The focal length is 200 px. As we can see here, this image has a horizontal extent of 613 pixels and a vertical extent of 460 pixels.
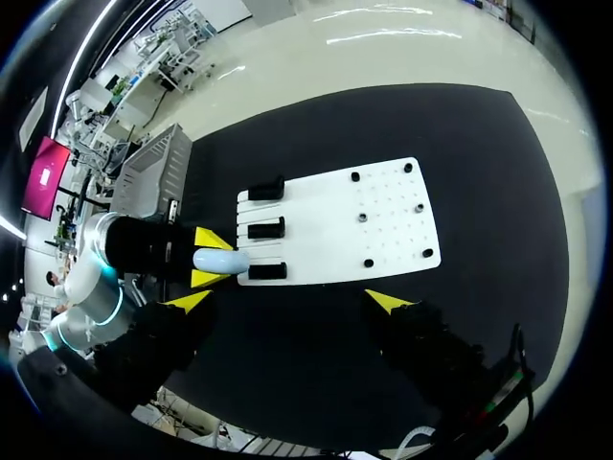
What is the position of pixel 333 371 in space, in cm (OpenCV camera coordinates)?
(5.4, 20.8, 22.7)

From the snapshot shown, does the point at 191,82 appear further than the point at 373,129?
Yes

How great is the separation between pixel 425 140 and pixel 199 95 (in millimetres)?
2839

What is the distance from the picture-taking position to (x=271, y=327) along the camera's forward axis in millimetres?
274

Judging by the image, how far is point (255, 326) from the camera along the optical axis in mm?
283

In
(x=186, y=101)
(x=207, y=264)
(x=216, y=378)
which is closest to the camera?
(x=207, y=264)

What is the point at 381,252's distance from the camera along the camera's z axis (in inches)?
9.53

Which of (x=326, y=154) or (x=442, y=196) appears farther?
(x=326, y=154)

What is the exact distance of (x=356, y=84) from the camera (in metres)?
1.257

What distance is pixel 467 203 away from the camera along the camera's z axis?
0.699ft

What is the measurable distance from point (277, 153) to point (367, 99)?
0.202 metres

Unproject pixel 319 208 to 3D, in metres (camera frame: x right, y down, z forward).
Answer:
(0.034, -0.022, 0.286)

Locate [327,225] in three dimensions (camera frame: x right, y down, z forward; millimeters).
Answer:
(43, 2, 276)

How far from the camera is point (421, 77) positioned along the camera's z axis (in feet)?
3.478

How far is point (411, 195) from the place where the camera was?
24.2 cm

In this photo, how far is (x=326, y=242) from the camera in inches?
10.67

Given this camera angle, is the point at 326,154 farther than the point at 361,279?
Yes

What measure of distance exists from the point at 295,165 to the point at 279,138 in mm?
75

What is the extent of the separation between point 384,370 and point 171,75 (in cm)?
348.6

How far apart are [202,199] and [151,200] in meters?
0.240

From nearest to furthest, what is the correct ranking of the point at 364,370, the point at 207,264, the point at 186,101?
the point at 207,264 < the point at 364,370 < the point at 186,101

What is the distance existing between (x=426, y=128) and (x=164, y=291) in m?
0.459

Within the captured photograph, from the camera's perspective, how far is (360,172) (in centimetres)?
27.6
